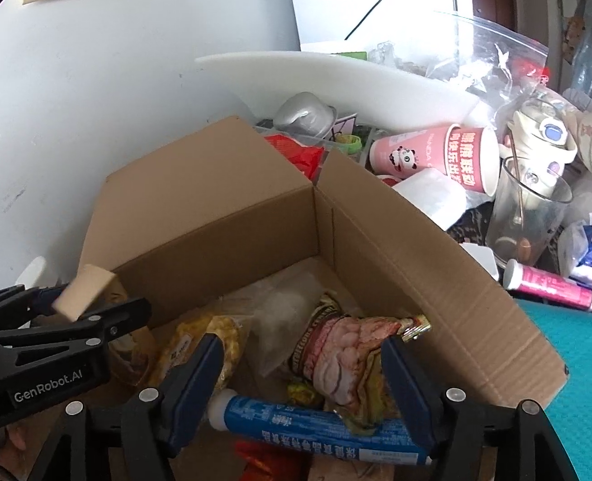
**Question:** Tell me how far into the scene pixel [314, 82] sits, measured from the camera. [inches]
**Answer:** 12.9 in, roughly.

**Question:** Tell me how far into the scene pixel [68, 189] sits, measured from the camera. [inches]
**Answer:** 12.0 in, roughly.

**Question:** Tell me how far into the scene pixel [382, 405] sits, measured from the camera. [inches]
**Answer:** 4.8 in, roughly.

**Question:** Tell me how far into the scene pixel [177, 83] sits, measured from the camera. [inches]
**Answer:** 17.9 in, roughly.

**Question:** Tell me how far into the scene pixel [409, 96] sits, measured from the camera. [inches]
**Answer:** 11.2 in, roughly.

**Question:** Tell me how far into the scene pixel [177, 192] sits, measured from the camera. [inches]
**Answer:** 10.0 in, roughly.

